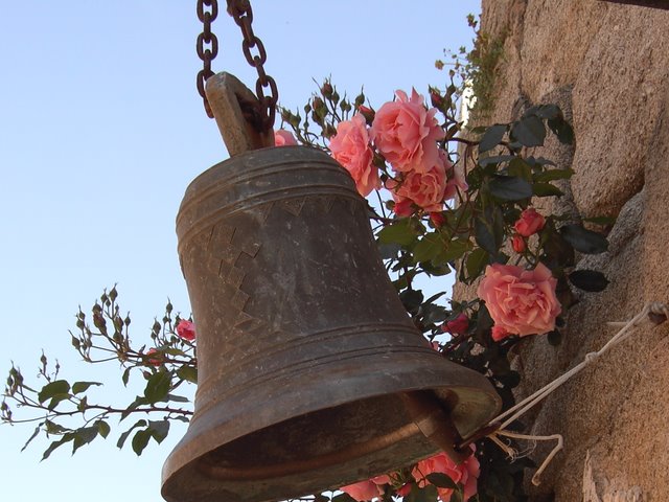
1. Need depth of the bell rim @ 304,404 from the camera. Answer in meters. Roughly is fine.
1.53
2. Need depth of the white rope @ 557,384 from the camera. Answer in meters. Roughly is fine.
1.69
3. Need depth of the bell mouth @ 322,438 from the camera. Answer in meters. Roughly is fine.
1.79
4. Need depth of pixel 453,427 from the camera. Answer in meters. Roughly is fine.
1.78
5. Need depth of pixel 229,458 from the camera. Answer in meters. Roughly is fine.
1.75
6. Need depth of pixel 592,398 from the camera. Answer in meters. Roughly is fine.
1.76
